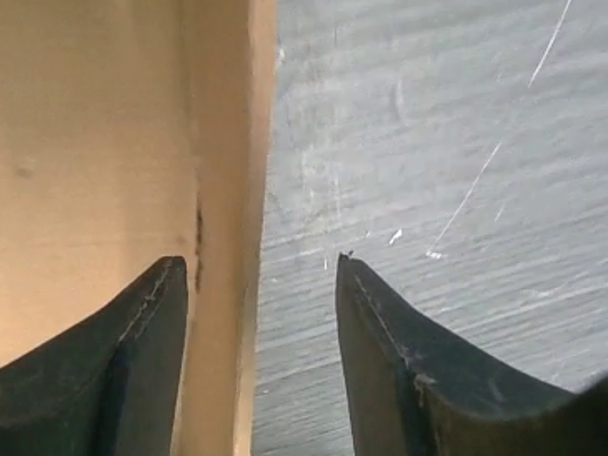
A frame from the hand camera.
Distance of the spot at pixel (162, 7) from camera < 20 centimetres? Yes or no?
yes

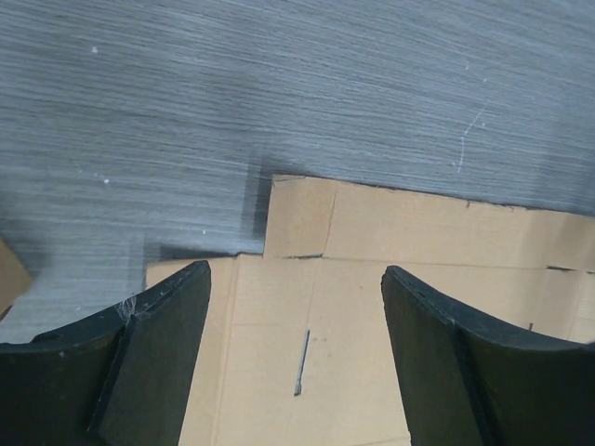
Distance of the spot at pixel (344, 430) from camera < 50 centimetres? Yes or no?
yes

